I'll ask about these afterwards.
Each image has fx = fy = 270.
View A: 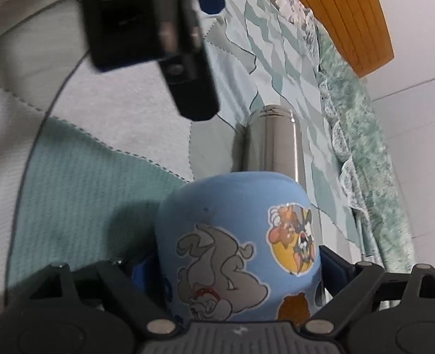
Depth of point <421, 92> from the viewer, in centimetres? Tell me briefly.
Estimated at 182 centimetres.
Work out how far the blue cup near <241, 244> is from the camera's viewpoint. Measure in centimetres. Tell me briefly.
Approximately 9 centimetres.
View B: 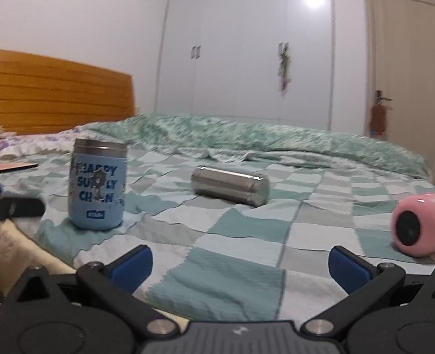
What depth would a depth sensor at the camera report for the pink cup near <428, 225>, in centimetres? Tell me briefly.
24 centimetres from the camera.
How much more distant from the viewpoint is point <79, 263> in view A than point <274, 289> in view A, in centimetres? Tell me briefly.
Looks like 2 centimetres.
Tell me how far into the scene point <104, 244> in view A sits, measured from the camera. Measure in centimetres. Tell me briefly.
I'd say 12 centimetres.
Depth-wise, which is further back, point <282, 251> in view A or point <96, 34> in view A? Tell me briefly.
I'd go with point <282, 251> in view A.
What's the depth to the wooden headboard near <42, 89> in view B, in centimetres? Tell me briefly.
Roughly 139 centimetres.
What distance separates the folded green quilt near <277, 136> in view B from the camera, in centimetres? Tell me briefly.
115 centimetres from the camera.
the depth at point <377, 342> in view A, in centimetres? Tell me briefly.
Point <377, 342> in view A sits about 4 centimetres away.
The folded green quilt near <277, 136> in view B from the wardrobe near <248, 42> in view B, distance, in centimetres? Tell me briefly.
Around 155 centimetres.
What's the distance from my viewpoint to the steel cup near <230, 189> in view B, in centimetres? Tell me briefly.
It's 51 centimetres away.
